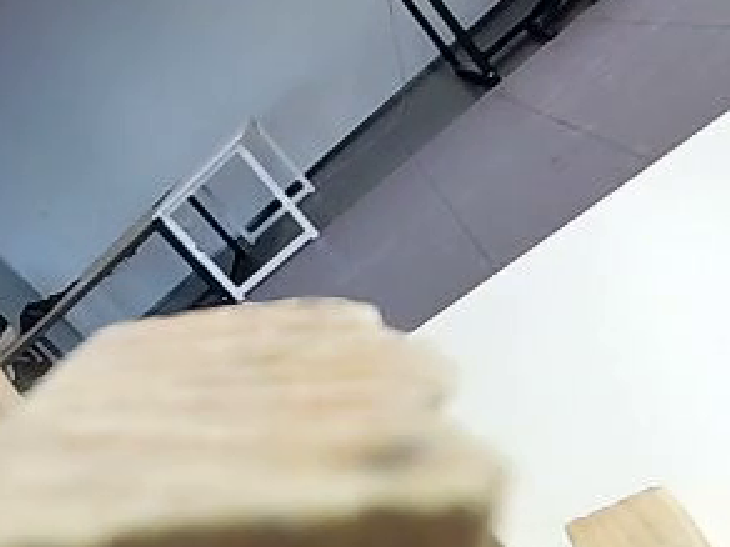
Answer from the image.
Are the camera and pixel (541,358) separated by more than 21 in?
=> no
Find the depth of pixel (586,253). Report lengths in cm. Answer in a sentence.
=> Seen from the camera, pixel (586,253) lies at a depth of 41 cm.
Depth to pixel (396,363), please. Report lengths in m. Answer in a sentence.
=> The distance between the lens and pixel (396,363) is 0.08 m.
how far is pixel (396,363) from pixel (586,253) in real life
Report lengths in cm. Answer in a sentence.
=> Pixel (586,253) and pixel (396,363) are 35 cm apart.
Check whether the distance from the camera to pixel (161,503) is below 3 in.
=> yes
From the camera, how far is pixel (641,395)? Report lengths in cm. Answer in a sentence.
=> The z-distance from the camera to pixel (641,395) is 32 cm.
